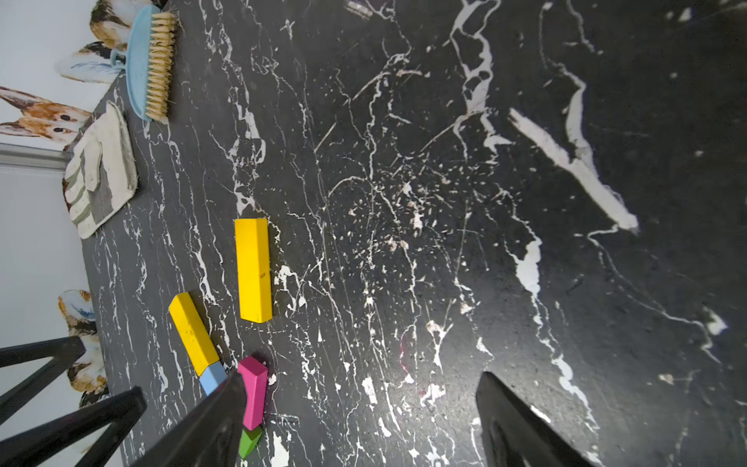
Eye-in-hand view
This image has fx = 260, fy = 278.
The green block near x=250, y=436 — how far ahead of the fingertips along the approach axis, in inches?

Looks like 3.5 in.

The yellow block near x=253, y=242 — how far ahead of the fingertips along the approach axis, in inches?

Looks like 5.8 in.

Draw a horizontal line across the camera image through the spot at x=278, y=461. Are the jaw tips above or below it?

The jaw tips appear above the spot at x=278, y=461 in the camera image.

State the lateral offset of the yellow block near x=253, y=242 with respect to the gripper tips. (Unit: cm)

Looks like 10.2 cm left.

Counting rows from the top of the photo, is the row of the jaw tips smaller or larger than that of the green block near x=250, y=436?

The row number is smaller for the jaw tips.

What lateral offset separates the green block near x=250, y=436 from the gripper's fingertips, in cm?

Just about 11.4 cm left.

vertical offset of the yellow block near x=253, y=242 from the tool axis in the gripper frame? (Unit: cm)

Move the gripper 2.3 cm down.

